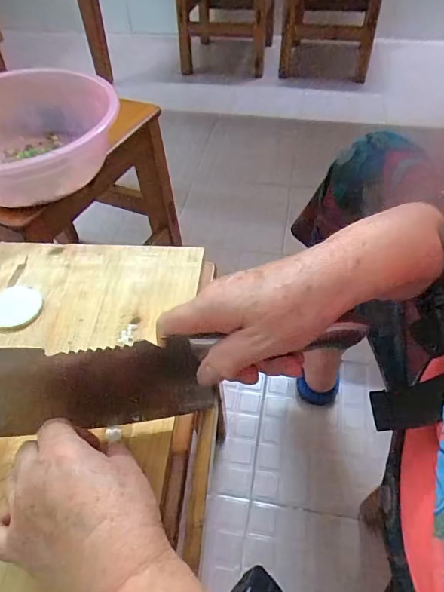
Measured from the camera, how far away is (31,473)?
0.244 metres

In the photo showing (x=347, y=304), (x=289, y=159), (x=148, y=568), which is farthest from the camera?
(x=289, y=159)

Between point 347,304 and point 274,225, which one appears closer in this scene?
point 347,304

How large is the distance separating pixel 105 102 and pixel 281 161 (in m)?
0.930

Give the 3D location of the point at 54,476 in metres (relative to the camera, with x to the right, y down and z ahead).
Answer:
(-0.096, 0.103, 0.238)

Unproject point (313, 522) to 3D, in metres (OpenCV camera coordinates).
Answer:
(0.153, 0.377, 0.692)

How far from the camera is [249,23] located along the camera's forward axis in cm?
192.8

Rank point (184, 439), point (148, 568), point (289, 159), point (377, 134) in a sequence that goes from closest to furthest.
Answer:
point (148, 568) → point (184, 439) → point (377, 134) → point (289, 159)

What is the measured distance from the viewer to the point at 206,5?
7.344 feet

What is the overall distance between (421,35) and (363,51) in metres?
0.284

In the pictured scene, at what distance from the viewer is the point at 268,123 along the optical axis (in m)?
1.599

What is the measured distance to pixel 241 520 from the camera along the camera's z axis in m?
0.694

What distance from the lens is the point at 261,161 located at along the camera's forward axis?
1437 mm

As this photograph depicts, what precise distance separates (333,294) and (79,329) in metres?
0.262

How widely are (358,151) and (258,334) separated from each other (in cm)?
36.9

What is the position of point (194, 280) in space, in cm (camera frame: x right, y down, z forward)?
(-2.9, -1.6, 45.3)

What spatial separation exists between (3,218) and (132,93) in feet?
5.396

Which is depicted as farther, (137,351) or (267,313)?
(137,351)

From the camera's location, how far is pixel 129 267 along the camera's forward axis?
462 mm

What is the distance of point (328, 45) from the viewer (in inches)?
76.80

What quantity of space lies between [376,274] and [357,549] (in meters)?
0.588

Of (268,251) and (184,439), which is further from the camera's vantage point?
(268,251)

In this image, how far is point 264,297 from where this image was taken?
0.253 metres
